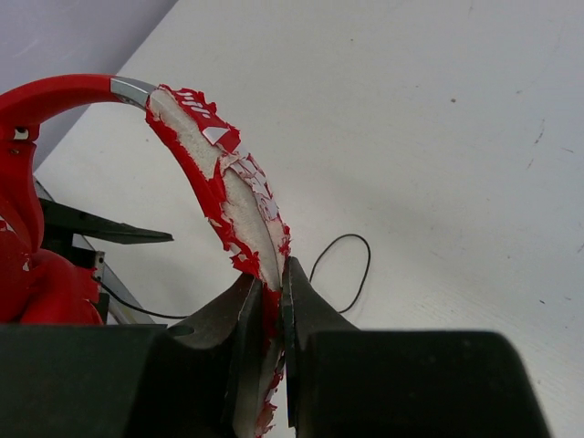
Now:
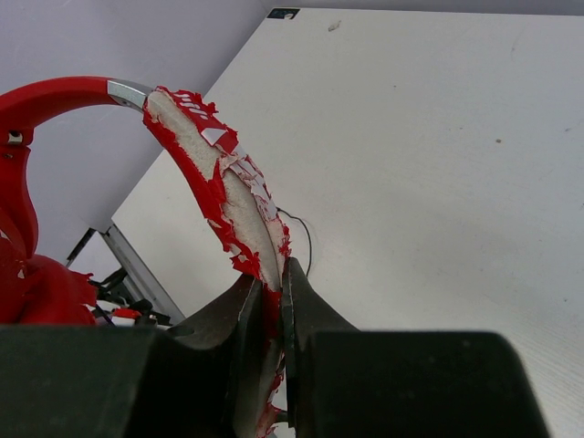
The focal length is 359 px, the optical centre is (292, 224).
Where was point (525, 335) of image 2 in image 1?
[469, 291]
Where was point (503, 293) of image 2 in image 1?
[451, 251]
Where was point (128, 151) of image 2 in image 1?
hidden
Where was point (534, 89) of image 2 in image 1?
[489, 50]
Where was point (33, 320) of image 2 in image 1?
moved
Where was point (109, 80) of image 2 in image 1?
moved
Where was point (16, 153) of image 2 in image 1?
moved
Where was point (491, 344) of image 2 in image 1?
on the gripper
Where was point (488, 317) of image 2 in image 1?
[436, 275]
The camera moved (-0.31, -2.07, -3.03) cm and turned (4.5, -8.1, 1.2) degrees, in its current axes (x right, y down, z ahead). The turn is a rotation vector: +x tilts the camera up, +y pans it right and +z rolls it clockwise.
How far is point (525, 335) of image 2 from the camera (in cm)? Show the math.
In image 1: (469, 291)
Lens distortion: small
With the camera's turn undone = (469, 291) rotated by (-4.5, 8.1, -1.2) degrees = (543, 323)
Shift in x = 543 - 525 = 18 px
Pixels from centre = 543 - 292 = 251 px
Depth = (focal length * move right - pixels from centre * move ahead) / shift = (359 * (-0.31) - 251 * (-3.03)) / 18 = (-111.29 - (-760.53)) / 18 = 649.24 / 18 = 36.1 cm
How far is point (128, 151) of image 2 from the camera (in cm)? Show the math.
In image 1: hidden, so can't triangulate
Depth by eye: about 89.0 cm
